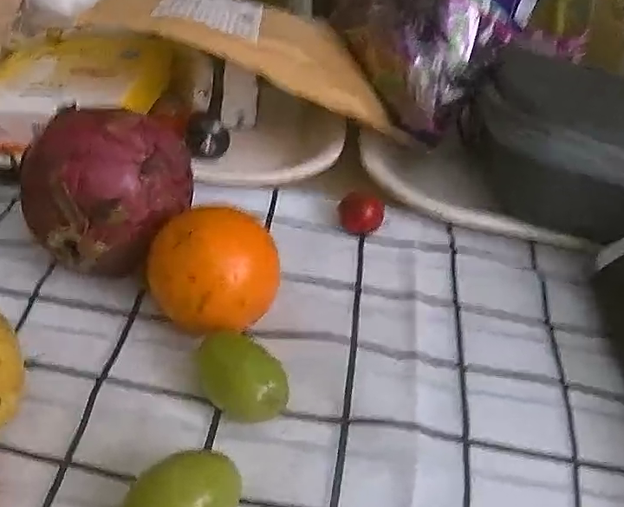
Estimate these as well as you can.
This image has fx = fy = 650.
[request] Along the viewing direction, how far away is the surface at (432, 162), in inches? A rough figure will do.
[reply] Roughly 14 inches.
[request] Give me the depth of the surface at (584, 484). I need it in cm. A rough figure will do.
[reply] Roughly 22 centimetres.
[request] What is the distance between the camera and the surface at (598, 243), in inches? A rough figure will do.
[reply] Roughly 12 inches.
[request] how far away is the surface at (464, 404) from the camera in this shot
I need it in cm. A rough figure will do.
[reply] Roughly 25 centimetres.
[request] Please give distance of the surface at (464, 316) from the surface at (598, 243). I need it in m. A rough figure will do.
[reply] Roughly 0.09 metres.
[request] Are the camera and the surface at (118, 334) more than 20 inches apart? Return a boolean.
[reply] False
